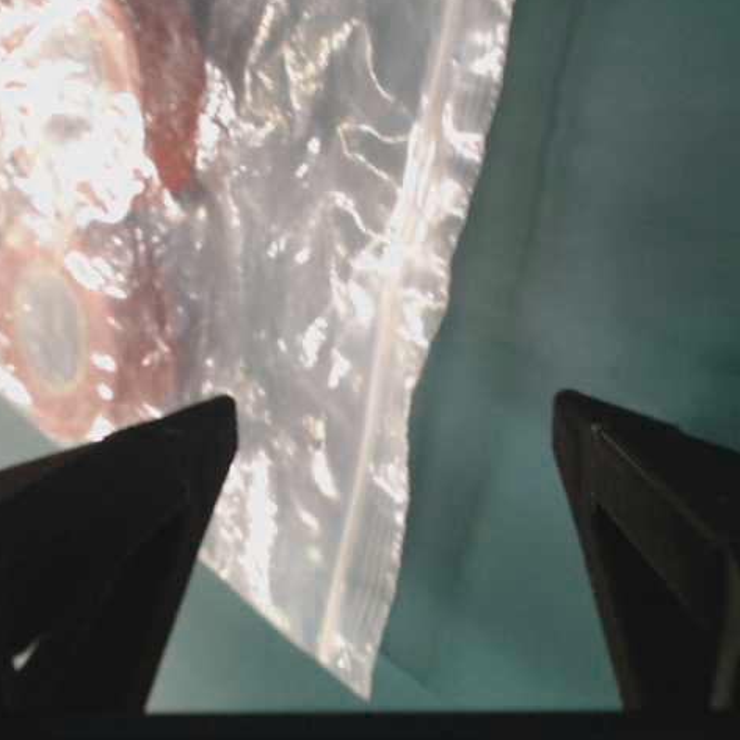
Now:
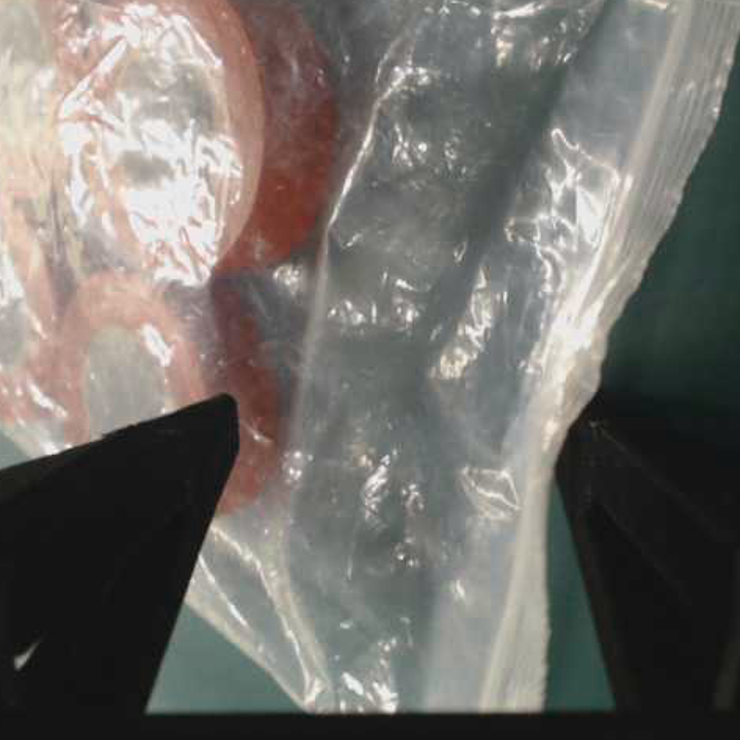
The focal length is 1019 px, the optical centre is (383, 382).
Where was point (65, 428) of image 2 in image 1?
[7, 353]
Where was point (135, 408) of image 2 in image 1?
[63, 332]
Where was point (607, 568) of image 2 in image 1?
on the gripper
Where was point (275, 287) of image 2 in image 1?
[164, 219]
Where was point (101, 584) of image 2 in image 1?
on the gripper
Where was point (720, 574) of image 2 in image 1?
on the gripper
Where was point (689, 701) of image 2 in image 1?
on the gripper
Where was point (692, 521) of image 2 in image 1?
on the gripper
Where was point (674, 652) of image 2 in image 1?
on the gripper
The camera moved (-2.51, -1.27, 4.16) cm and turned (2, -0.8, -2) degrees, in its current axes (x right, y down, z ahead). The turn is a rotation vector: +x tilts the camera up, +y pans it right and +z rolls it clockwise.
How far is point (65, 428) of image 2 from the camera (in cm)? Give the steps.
In image 1: (7, 353)
Lens distortion: small
With the camera's turn undone = (7, 353) rotated by (-2, 0.8, 2) degrees = (24, 376)
Shift in y = 376 − 428 = -52 px
Pixels from centre = 376 − 382 = -6 px
Depth = (focal length × move down − pixels from centre × move ahead) ÷ shift = (1019 × (-1.27) − (-6) × 4.16) ÷ (-52) = (-1294.13 − (-24.96)) ÷ (-52) = -1269.17 ÷ (-52) = 24.4 cm
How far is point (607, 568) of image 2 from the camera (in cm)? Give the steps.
In image 1: it moves with the camera, so can't triangulate
Depth ≈ 13.5 cm
